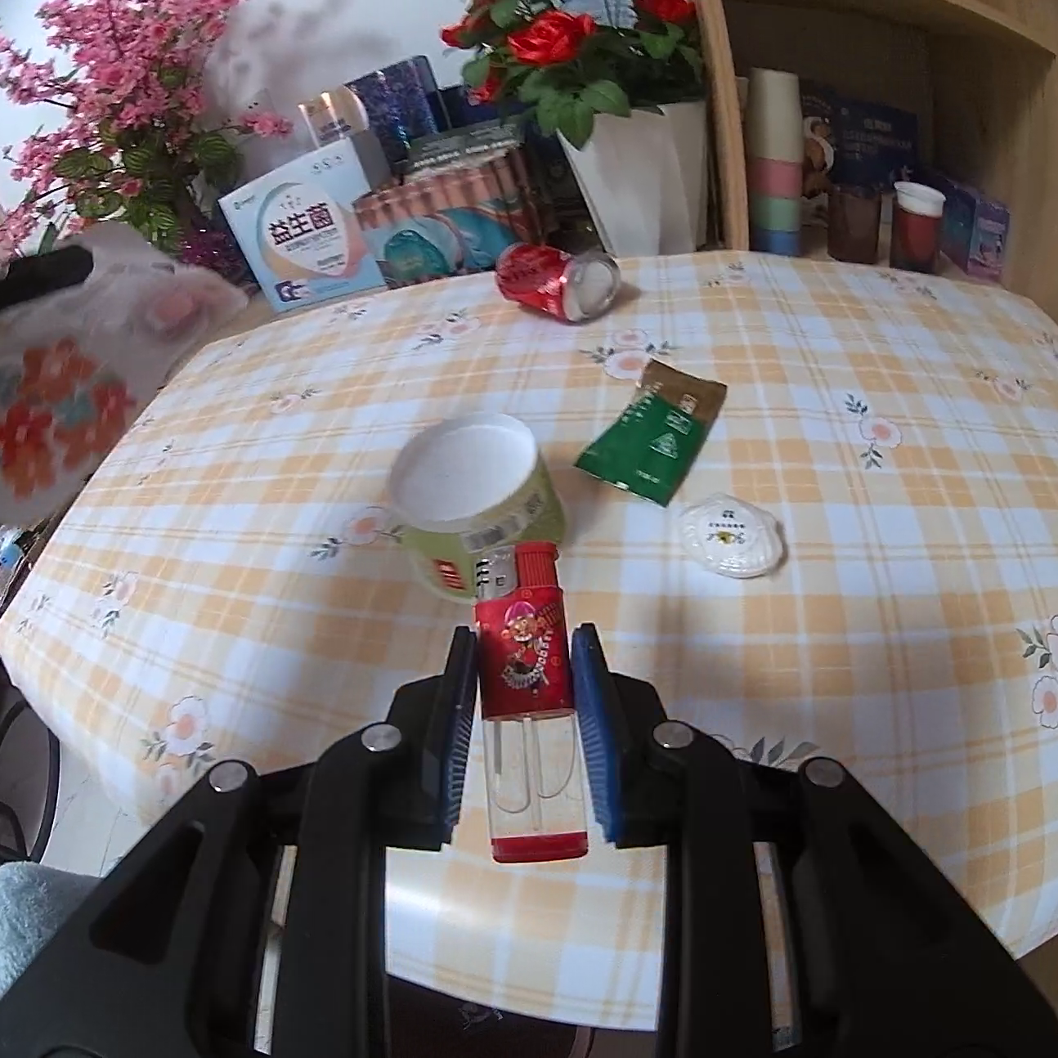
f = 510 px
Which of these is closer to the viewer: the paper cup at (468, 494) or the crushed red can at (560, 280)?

The paper cup.

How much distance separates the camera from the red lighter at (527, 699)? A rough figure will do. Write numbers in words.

Five inches.

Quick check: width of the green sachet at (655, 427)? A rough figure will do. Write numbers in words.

Two inches.

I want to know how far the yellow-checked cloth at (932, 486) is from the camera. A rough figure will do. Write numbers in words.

Nine inches.

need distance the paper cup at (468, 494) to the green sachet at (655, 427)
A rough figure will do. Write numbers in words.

Five inches.

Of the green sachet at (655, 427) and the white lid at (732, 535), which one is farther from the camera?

The green sachet.

